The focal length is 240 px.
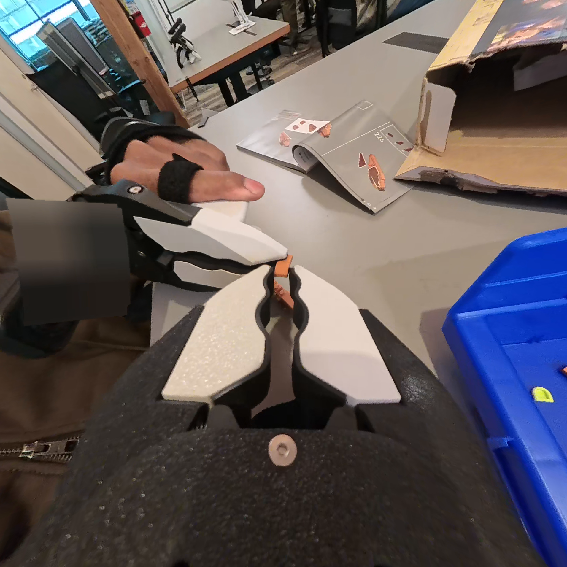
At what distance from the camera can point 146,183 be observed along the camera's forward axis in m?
0.161

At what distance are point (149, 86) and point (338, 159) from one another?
284.6 centimetres

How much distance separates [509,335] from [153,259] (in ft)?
0.800

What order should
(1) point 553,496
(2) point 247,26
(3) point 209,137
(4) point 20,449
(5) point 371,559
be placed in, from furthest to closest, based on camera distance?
(2) point 247,26
(3) point 209,137
(4) point 20,449
(1) point 553,496
(5) point 371,559

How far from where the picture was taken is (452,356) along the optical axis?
17.0cm

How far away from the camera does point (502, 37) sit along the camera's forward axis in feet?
0.748

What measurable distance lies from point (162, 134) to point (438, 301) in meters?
0.257

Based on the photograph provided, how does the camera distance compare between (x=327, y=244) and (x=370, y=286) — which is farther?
(x=327, y=244)

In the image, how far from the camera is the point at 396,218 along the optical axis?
0.252 m

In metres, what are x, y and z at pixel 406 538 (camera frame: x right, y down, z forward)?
(0.020, 0.042, 0.039)

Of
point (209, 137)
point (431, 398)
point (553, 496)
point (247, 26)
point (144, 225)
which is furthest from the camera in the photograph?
point (247, 26)

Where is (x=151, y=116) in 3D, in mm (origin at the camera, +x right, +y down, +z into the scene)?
(-1211, -1540, 2201)

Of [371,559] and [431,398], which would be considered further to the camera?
[431,398]

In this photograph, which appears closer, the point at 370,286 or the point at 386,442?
the point at 386,442

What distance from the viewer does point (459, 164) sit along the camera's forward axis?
10.25 inches

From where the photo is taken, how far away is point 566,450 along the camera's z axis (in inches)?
5.08

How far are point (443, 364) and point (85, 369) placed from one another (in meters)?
0.330

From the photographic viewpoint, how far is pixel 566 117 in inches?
9.87

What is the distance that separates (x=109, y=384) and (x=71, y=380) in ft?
0.105

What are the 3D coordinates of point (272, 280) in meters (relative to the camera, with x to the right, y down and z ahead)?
(-0.005, -0.002, 0.122)

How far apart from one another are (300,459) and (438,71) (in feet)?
1.178

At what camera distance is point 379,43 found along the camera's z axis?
1.713 ft

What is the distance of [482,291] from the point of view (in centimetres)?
11.9
